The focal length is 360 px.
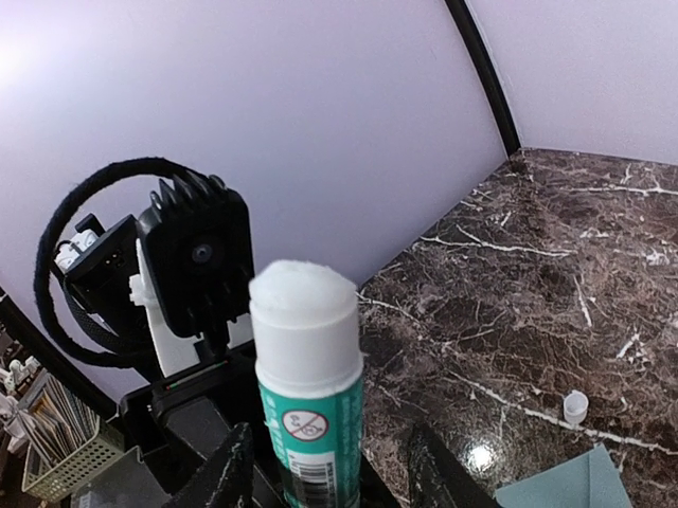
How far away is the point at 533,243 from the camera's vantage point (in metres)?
0.48

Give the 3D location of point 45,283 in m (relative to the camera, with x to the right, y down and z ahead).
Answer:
(-0.100, 0.010, 0.101)

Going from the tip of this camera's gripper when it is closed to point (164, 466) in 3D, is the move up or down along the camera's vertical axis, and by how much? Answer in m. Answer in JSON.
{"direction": "down", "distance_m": 0.041}

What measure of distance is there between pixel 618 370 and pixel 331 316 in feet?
1.23

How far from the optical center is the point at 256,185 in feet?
1.84

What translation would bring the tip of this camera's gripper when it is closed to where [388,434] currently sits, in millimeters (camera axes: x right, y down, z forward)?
(66, 149, 277)

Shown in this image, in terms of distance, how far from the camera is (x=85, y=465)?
1.656 ft

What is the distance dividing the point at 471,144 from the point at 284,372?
0.79 m

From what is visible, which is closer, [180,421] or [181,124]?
[180,421]

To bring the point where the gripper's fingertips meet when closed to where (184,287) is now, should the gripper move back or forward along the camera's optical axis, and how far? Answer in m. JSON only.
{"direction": "forward", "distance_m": 0.020}

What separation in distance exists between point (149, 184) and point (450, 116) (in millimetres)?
586

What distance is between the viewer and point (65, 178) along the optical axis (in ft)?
1.40

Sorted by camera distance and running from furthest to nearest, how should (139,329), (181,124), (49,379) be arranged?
1. (49,379)
2. (181,124)
3. (139,329)

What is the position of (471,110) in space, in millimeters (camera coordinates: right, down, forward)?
(313, -317, 714)

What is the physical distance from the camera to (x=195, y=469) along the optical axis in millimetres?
115

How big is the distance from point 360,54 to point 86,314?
594mm

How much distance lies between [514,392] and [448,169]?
1.664 feet

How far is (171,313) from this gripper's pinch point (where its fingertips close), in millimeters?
67

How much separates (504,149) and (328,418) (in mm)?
882

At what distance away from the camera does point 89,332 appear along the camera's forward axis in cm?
17.0

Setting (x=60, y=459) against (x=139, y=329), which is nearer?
(x=139, y=329)

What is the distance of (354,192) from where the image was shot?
0.64 metres

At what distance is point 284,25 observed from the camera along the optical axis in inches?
19.93

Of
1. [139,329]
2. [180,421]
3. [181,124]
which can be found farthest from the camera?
[181,124]

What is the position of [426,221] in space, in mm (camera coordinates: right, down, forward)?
(198, -68, 722)

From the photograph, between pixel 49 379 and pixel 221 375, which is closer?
pixel 221 375

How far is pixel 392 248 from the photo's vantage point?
0.70 metres
